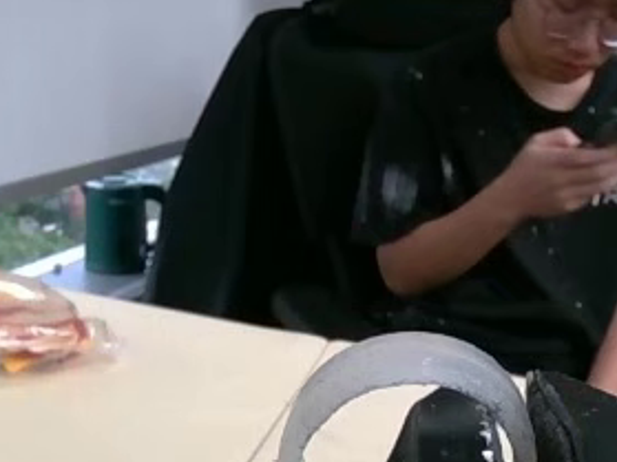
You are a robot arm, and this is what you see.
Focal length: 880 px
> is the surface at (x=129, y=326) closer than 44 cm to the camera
nope
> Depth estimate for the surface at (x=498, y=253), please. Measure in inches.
roughly 39.8 in
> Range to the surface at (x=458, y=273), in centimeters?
roughly 99.1 cm
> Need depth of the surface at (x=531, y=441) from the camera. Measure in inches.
roughly 3.4 in
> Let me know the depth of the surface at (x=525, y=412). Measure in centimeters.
roughly 8.9 cm
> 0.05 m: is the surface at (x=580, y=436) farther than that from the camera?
yep
